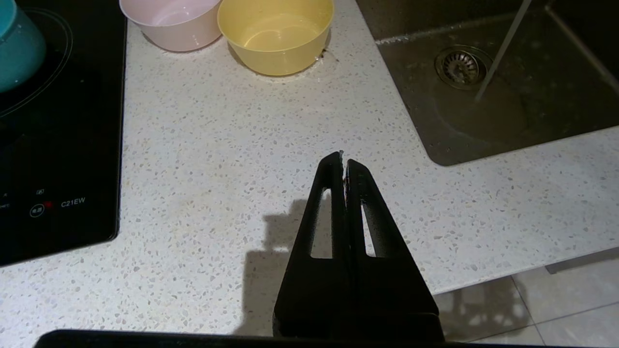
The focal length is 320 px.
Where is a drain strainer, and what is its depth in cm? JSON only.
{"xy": [463, 62], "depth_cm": 65.6}
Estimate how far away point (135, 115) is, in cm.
33.9
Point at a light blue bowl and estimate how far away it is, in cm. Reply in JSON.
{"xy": [22, 41], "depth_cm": 34.2}
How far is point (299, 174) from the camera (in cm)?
30.0
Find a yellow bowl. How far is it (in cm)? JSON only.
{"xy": [273, 29], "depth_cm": 37.7}
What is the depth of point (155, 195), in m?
0.299
